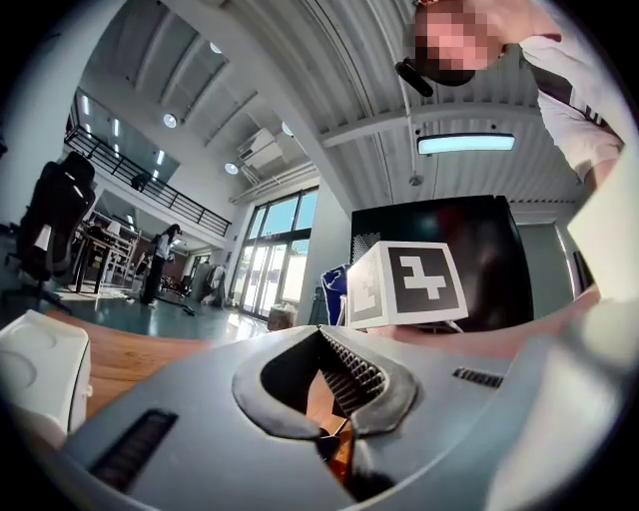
Q: What distance is the surface at column 229, row 295 from the camera at (meters)? A rough figure will do.
A: 5.1
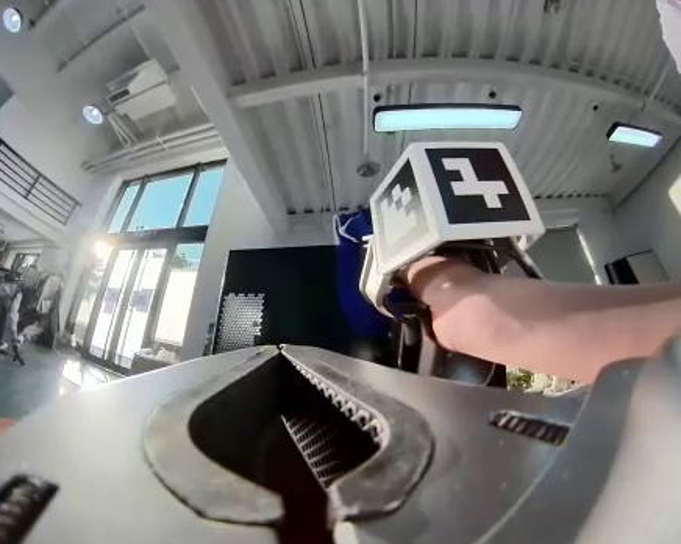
Q: What distance is the surface at column 133, row 55 from the camera at (meters)? A rough figure will do.
A: 2.3
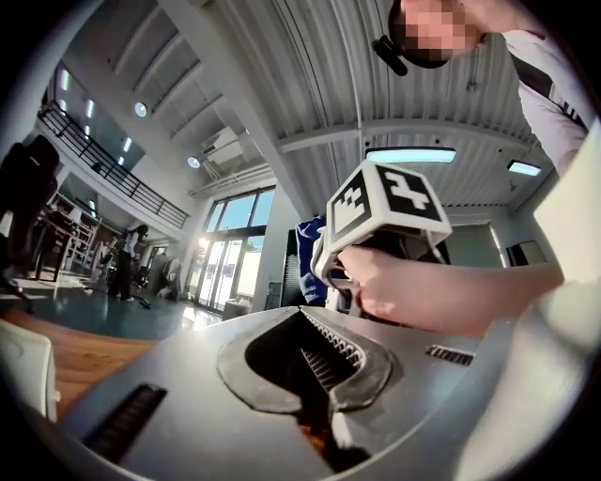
Q: What distance is the surface at column 232, row 200 from the camera at (meters)? A rough figure will do.
A: 5.7
